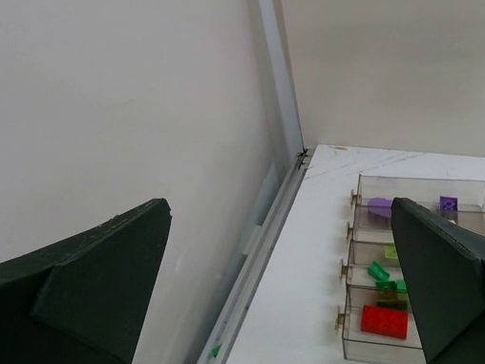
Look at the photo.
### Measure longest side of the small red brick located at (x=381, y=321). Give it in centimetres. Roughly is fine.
approximately 6 centimeters

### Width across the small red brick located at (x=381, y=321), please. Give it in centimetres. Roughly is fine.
approximately 4 centimeters

